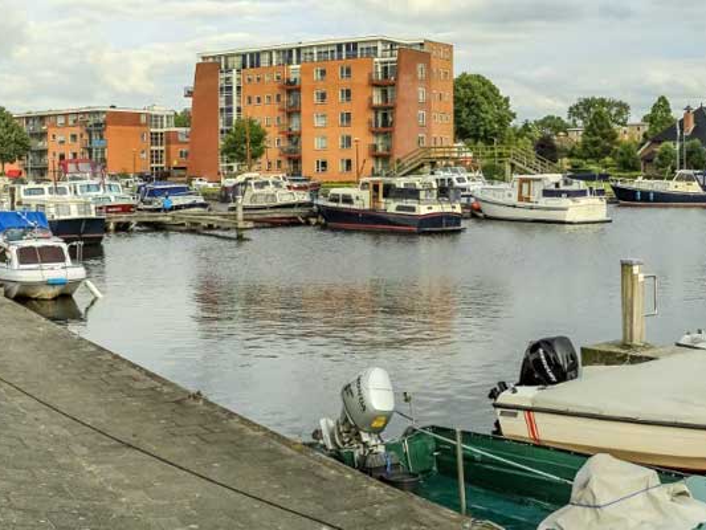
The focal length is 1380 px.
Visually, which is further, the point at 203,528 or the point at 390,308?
the point at 390,308

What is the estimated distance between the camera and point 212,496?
14099 millimetres

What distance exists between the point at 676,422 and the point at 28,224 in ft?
105

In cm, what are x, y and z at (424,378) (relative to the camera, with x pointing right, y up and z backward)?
(138, -217, -2645)

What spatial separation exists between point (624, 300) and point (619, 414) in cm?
736

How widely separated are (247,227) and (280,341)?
1734 inches

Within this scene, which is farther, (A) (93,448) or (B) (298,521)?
(A) (93,448)

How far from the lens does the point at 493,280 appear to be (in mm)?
46479

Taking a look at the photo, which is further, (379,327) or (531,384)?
(379,327)

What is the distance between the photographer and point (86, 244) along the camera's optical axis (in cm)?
6458

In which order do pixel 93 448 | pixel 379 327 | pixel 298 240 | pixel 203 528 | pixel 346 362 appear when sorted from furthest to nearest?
pixel 298 240, pixel 379 327, pixel 346 362, pixel 93 448, pixel 203 528

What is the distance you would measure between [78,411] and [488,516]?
5.93 metres

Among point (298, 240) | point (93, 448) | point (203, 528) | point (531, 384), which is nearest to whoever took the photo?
point (203, 528)

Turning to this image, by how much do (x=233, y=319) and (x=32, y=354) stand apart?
13437 mm

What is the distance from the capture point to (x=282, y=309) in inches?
1528

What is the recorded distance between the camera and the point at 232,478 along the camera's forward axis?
589 inches

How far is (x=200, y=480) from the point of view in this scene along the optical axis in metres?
14.8

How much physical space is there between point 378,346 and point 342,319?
5131 millimetres

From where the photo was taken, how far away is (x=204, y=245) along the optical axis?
215 feet

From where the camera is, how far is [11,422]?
1757 centimetres

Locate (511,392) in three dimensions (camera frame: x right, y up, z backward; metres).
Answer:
(2.17, -1.75, -18.70)

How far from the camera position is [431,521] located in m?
13.3

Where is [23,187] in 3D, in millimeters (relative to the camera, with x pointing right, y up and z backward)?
(-17933, 4251, -78085)
